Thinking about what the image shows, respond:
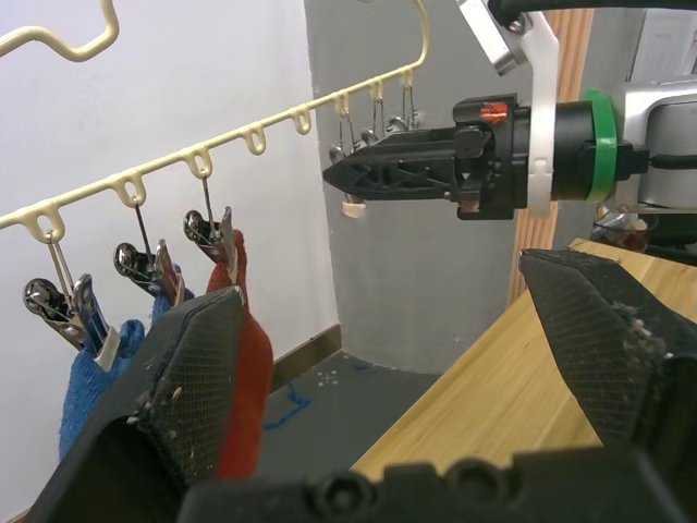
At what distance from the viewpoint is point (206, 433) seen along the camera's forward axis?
0.076 meters

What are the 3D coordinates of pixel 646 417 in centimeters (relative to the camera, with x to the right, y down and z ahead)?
(4.5, 2.4, 6.5)

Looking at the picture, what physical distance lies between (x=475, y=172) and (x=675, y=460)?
0.159 m

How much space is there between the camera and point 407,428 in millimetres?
352

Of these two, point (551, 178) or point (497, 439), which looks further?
point (497, 439)

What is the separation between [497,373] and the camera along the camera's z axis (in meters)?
0.408

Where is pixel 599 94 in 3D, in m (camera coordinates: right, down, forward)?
(0.118, -0.078, 0.206)

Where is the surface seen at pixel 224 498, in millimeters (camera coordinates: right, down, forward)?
(-16, 31, 54)

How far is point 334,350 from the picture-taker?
1.333 meters

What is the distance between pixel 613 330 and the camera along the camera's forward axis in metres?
0.070

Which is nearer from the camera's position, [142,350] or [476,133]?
[142,350]

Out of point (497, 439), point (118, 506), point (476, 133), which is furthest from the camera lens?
point (497, 439)

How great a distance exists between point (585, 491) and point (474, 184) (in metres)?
0.171

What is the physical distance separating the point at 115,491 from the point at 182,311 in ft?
0.108

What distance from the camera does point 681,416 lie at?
0.204ft

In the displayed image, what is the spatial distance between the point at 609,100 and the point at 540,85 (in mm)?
33

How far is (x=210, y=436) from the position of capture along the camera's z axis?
0.078 m

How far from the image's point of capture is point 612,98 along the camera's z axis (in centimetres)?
19.7

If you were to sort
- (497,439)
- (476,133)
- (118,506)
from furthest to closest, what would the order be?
(497,439), (476,133), (118,506)

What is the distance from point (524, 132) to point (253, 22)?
2.688 ft

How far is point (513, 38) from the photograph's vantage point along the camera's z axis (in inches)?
7.50

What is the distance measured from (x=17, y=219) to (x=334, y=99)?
0.201 m

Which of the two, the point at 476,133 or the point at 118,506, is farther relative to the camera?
the point at 476,133
